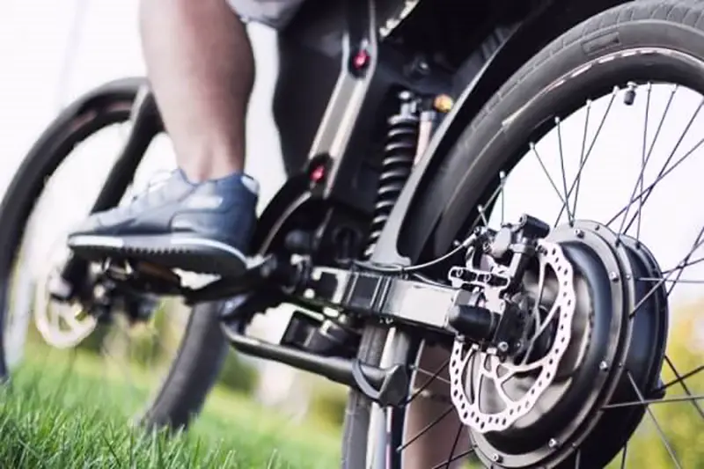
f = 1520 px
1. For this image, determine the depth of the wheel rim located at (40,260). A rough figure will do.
around 283 centimetres
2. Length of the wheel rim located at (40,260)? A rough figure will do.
around 52 centimetres
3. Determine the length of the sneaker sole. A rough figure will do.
around 24 centimetres
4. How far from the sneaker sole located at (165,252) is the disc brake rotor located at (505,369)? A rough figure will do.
around 58 centimetres
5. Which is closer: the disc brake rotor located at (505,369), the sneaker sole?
the disc brake rotor
